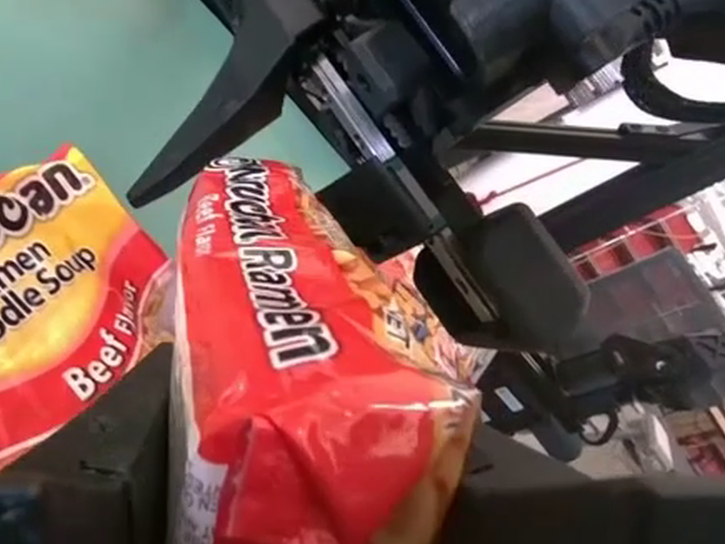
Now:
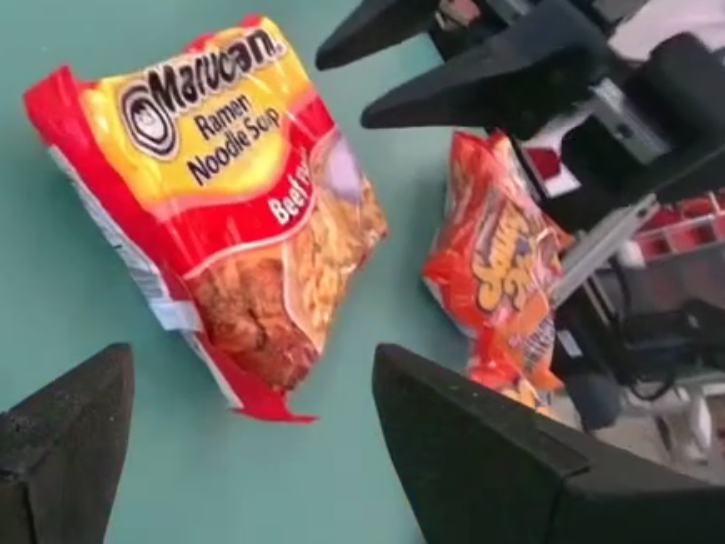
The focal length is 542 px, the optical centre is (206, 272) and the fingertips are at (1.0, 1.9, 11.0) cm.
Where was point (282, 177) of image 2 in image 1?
[90, 335]
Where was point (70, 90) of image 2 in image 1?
out of view
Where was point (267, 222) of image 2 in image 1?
[58, 403]
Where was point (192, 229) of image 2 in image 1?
out of view
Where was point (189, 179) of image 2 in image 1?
out of view
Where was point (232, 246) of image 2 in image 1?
out of view
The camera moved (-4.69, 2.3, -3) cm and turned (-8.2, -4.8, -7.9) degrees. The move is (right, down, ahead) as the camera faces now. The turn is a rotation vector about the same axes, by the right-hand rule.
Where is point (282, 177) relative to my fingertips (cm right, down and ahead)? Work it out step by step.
Same point in image 1: (90, 335)
Lens distortion: small
Corrected for the turn = (90, 335) rotated by (8.2, 4.8, 7.9) degrees = (135, 244)
Shift in x = 135 - 282 = -147 px
Pixels from centre = 135 - 206 = -71 px
Depth = (focal length · move right - pixels from centre · move ahead) / shift = (542 · (-4.69) - (-71) · (-3)) / (-147) = (-2541.98 - 213) / (-147) = -2754.98 / (-147) = 18.7 cm
Right of the camera = (x - centre x) · depth / focal length = (282 - 206) · 18.7 / 542 = 2.6 cm
Down from the camera = (y - centre y) · depth / focal length = (177 - 272) · 18.7 / 542 = -3.3 cm
Offset = (right, down, depth) - fingertips = (2.6, -3.3, 18.7) - (1.0, 1.9, 11.0) = (1.6, -5.2, 7.7) cm
Between the fingers? no
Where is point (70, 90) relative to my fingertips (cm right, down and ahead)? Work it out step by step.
Same point in image 1: out of view, so can't triangulate
Estimated depth ≈ 12.9 cm
Right of the camera = (x - centre x) · depth / focal length = (70 - 206) · 12.9 / 542 = -3.2 cm
Down from the camera = (y - centre y) · depth / focal length = (90 - 272) · 12.9 / 542 = -4.3 cm
Offset = (right, down, depth) - fingertips = (-3.2, -4.3, 12.9) - (1.0, 1.9, 11.0) = (-4.2, -6.2, 1.9) cm
Between the fingers? no
